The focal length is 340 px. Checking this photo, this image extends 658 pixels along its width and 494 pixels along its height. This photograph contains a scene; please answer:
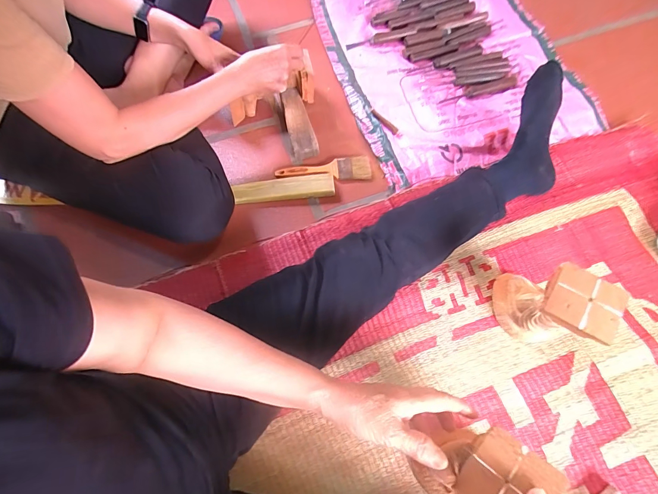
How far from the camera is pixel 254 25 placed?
852 mm

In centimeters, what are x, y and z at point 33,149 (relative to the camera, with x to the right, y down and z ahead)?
(-43.6, -14.4, 50.5)

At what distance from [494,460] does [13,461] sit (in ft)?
1.211

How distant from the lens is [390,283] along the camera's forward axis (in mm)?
496

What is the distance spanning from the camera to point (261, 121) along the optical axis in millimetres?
701

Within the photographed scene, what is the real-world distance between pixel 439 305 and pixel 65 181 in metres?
0.627

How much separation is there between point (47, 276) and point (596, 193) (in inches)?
30.84

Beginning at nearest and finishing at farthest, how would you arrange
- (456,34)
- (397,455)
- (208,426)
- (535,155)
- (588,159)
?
(208,426) < (397,455) < (535,155) < (588,159) < (456,34)

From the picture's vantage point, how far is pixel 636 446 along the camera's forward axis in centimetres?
48.1

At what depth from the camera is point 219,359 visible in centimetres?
33.8

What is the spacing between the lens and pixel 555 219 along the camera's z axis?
0.598 m

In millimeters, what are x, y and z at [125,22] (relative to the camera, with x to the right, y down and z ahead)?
(-350, -385, 589)

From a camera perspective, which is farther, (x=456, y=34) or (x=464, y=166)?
(x=456, y=34)

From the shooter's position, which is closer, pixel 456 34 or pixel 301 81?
pixel 301 81

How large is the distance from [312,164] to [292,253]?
19.1cm

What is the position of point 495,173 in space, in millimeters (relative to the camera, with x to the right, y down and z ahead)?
(285, -126, 588)

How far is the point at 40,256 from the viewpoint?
23.0cm

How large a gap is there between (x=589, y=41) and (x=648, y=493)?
84.1 cm

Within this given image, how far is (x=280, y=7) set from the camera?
0.834 metres

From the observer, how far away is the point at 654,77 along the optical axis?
697 mm

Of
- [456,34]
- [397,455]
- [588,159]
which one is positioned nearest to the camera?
[397,455]

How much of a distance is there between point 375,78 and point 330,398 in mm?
660
